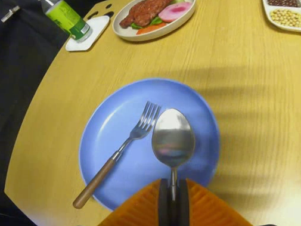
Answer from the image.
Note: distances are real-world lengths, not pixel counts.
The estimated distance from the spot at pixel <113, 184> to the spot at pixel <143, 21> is 0.364 meters.
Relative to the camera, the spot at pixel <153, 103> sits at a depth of 0.283 meters.
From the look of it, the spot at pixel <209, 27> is 0.320 meters from the camera.
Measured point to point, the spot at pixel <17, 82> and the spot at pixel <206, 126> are 0.891 meters apart.
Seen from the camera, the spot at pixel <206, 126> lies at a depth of 0.225 meters.
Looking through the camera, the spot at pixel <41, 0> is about 0.361 meters away.
